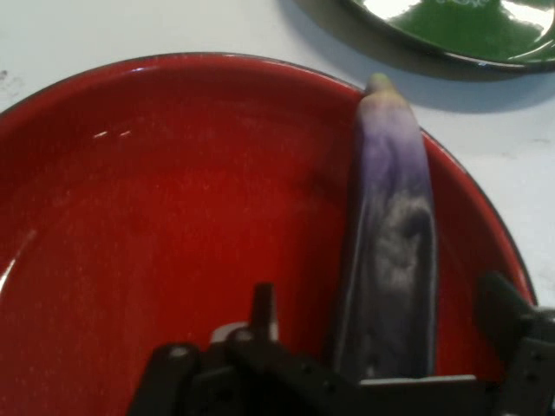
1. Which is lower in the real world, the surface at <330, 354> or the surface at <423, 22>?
the surface at <423, 22>
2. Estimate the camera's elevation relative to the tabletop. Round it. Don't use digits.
twenty-two centimetres
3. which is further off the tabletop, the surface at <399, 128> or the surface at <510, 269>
the surface at <399, 128>
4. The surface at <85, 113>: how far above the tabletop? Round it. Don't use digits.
two centimetres
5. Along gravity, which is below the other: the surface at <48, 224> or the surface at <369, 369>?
the surface at <48, 224>
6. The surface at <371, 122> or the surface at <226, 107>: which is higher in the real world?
the surface at <371, 122>
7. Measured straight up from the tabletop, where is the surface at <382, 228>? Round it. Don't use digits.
five centimetres
